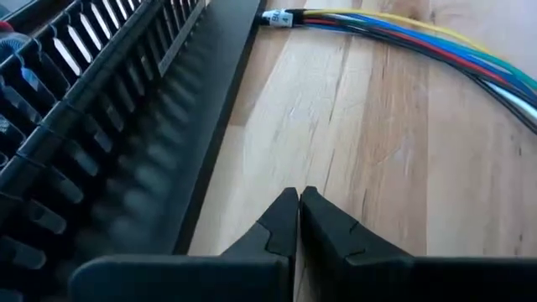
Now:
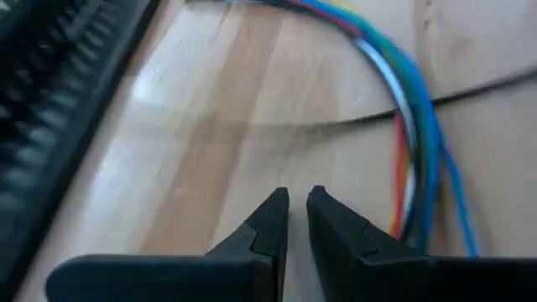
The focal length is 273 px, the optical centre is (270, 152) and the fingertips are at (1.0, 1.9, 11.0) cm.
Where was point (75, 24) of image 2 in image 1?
[166, 58]
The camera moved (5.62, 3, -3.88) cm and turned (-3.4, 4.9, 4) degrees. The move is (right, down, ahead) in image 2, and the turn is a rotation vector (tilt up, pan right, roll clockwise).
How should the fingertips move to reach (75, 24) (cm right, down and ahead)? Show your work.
Same point in image 1: (166, 58)
Lens distortion: small
With the camera's turn undone = (166, 58) rotated by (3.4, -4.9, -4) degrees = (128, 44)
Disparity in x = 128 − 75 = 53 px
Pixels from centre = 128 − 270 = -142 px
Depth = (focal length × move right − pixels from centre × move ahead) ÷ disparity = (273 × 5.62 − (-142) × (-3.88)) ÷ 53 = (1534.26 − 550.96) ÷ 53 = 983.3 ÷ 53 = 18.6 cm
Right of the camera ≈ -13.6 cm
Down from the camera ≈ -8.8 cm
From the fingertips = (right, down, depth) − fingertips = (-13.6, -8.8, 18.6) − (1.0, 1.9, 11.0) = (-14.6, -10.7, 7.6) cm
Is that point where the fingertips would close? no
